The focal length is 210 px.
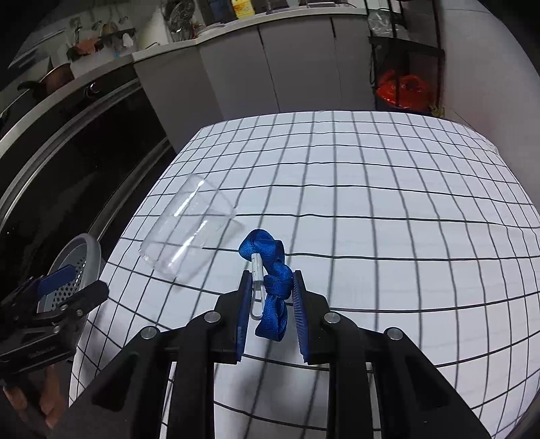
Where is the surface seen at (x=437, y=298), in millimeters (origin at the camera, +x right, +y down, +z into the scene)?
(138, 56, 124)

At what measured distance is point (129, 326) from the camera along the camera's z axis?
17.0 cm

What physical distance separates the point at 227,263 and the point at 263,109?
111.2 cm

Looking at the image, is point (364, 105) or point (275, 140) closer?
point (275, 140)

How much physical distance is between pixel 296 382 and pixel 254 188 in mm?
219

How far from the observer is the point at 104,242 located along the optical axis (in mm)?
482

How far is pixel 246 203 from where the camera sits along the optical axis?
244 millimetres

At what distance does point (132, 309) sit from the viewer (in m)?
0.184

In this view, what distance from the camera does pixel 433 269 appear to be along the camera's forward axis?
13.9 cm

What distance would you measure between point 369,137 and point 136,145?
71.4cm

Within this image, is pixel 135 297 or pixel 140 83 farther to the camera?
pixel 140 83

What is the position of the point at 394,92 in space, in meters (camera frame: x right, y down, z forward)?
(0.457, -0.510, 0.537)

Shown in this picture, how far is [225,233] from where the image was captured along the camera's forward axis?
0.729 ft

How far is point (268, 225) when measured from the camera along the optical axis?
215 millimetres

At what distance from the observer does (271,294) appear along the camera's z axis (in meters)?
0.113

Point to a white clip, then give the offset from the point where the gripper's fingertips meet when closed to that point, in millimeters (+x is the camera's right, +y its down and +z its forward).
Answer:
(258, 271), offset (-8, -14, -17)

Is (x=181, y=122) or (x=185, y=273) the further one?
(x=181, y=122)

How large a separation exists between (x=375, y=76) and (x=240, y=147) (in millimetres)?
896
